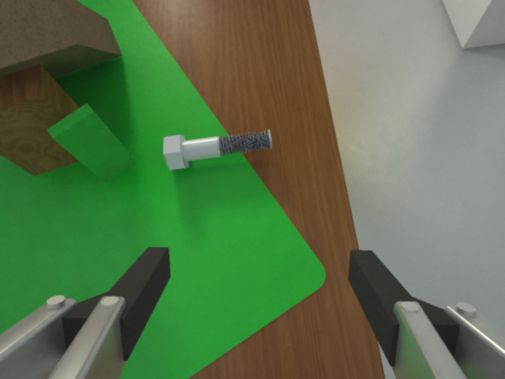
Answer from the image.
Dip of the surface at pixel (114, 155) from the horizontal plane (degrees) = 90
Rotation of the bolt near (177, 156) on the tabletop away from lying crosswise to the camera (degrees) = 6
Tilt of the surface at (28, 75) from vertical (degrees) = 90
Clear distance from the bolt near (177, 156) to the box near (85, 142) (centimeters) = 4
